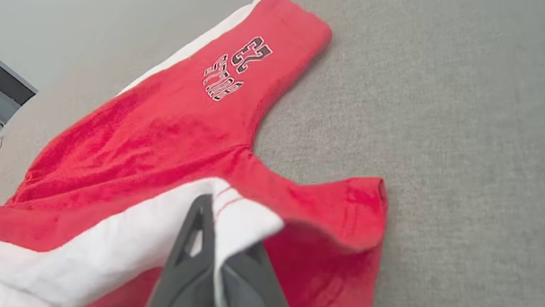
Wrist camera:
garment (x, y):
(150, 155)
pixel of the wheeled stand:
not in view
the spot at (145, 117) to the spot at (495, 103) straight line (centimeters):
25
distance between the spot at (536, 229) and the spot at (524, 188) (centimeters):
2
